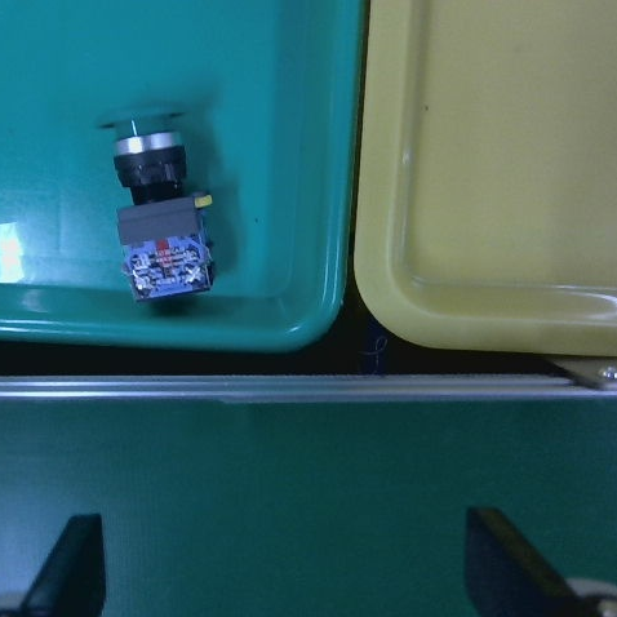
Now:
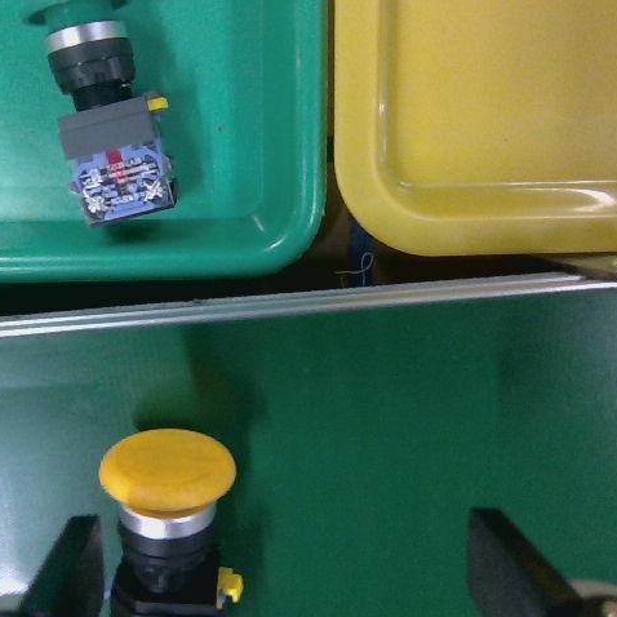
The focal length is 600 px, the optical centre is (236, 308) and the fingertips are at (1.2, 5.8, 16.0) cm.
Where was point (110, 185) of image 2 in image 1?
[156, 268]
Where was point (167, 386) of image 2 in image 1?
[190, 455]
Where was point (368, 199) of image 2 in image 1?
[381, 294]
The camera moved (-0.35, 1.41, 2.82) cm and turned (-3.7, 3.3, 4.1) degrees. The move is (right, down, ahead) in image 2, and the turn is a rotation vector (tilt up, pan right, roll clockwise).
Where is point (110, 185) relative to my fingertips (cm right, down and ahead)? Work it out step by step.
In image 1: (156, 268)
Lens distortion: small
Corrected for the turn = (156, 268) rotated by (3.7, -3.3, -4.1) degrees = (116, 235)
Shift in y = 235 - 185 = 50 px
Pixels from centre = 235 - 308 = -73 px
Depth = (focal length * move down - pixels from centre * move ahead) / shift = (600 * 1.41 - (-73) * 2.82) / 50 = (846 - (-205.86)) / 50 = 1051.86 / 50 = 21.0 cm
Right of the camera = (x - centre x) * depth / focal length = (110 - 236) * 21.0 / 600 = -4.4 cm
Down from the camera = (y - centre y) * depth / focal length = (185 - 308) * 21.0 / 600 = -4.3 cm
From the fingertips = (right, down, depth) - fingertips = (-4.4, -4.3, 21.0) - (1.2, 5.8, 16.0) = (-5.6, -10.1, 5.0) cm
Would the fingertips close on that exact spot? no
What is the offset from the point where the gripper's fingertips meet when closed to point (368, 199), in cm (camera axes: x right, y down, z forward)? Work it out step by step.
In image 1: (381, 294)
Lens distortion: small
Corrected for the turn = (381, 294) rotated by (3.7, -3.3, -4.1) degrees = (343, 247)
Shift in y = 247 - 199 = 48 px
Pixels from centre = 247 - 308 = -61 px
Depth = (focal length * move down - pixels from centre * move ahead) / shift = (600 * 1.41 - (-61) * 2.82) / 48 = (846 - (-172.02)) / 48 = 1018.02 / 48 = 21.2 cm
Right of the camera = (x - centre x) * depth / focal length = (368 - 236) * 21.2 / 600 = 4.7 cm
Down from the camera = (y - centre y) * depth / focal length = (199 - 308) * 21.2 / 600 = -3.9 cm
From the fingertips = (right, down, depth) - fingertips = (4.7, -3.9, 21.2) - (1.2, 5.8, 16.0) = (3.5, -9.7, 5.2) cm
Would the fingertips close on that exact spot? no
